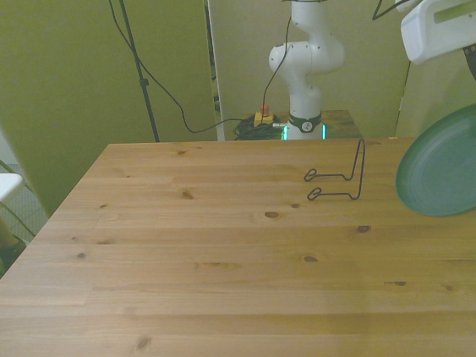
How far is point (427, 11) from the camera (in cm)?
42.0
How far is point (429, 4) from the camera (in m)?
0.42
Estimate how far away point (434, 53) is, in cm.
43.7
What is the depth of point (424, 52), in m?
0.42
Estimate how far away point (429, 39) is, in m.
0.42
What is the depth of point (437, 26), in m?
0.42
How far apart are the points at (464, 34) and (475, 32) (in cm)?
1.5
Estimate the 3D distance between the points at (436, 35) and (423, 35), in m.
0.02
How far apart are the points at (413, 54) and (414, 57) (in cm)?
0.7
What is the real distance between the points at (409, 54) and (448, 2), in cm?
7.5
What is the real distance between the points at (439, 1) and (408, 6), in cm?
4.0
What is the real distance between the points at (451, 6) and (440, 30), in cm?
3.7
